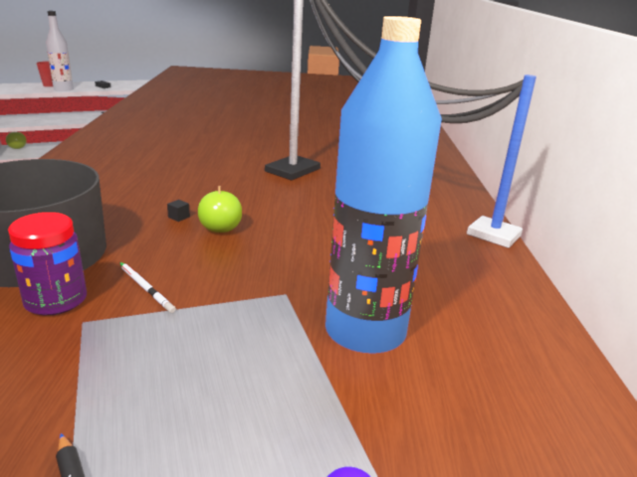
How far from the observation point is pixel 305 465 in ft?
1.377

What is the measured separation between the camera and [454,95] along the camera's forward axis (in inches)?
57.05

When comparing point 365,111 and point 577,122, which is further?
point 577,122

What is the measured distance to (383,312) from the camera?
524 mm

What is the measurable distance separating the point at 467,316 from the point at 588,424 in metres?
0.171

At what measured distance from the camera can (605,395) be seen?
20.09 inches

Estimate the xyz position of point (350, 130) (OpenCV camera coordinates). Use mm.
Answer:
(28, -92, 460)

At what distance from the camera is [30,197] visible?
2.396ft

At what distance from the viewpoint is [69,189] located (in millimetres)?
732

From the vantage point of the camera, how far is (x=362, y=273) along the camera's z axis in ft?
1.659

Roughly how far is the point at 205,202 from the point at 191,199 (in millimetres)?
134

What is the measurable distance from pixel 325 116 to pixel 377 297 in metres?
0.917

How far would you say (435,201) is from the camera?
0.908m

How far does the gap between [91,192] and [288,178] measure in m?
0.387

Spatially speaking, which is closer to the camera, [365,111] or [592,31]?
[365,111]

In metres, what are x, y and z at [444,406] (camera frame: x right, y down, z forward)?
(0.113, 0.151, 0.485)

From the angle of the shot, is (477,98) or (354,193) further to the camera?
(477,98)
